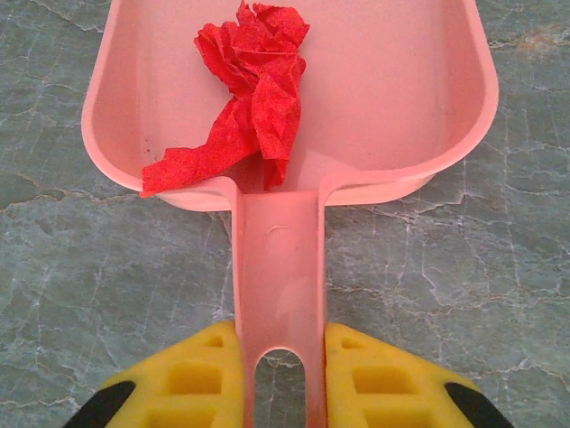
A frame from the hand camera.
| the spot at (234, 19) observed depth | 157 millimetres |
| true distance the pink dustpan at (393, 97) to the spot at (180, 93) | 87 millimetres |
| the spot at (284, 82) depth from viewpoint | 118 millimetres |
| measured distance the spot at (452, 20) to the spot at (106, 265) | 164 millimetres |
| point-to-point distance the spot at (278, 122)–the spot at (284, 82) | 17 millimetres |
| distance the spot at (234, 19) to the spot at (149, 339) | 138 millimetres |
